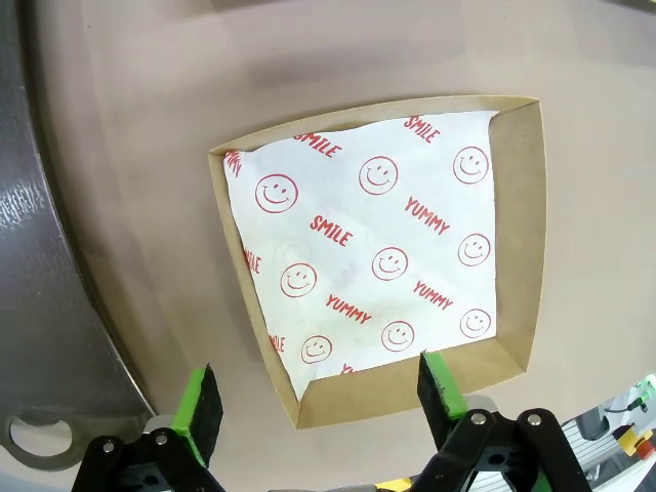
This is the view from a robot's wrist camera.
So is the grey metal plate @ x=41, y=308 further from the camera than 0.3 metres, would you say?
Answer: No
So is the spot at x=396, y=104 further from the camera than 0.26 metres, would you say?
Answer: No
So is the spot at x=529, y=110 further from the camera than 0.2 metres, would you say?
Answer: No
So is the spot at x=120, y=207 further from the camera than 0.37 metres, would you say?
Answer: No
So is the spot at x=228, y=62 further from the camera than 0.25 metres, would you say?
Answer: No
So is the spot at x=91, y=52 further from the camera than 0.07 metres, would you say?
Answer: Yes
